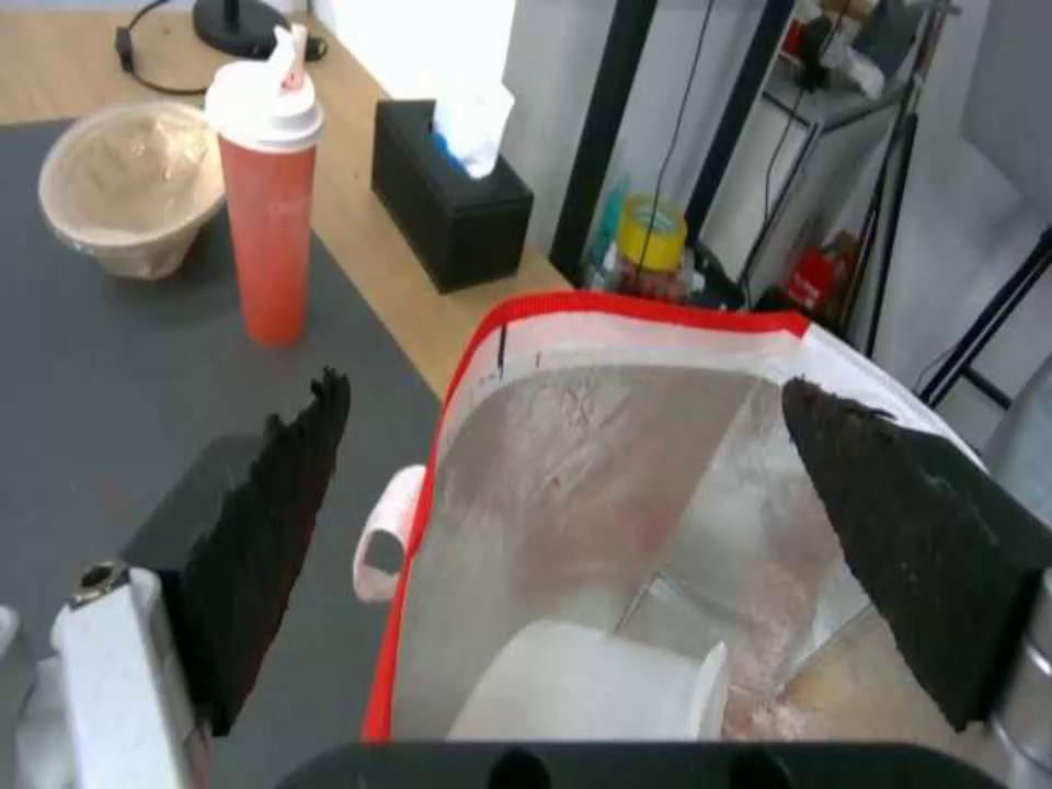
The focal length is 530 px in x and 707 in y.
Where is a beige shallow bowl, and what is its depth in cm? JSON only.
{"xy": [121, 184], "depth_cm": 56.0}
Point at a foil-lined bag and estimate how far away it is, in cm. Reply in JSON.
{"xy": [614, 330], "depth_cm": 22.3}
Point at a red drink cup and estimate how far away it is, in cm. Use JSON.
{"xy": [266, 219], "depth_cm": 45.3}
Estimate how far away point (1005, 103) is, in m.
1.254
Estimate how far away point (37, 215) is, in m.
0.529
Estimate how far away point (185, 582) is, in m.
0.068
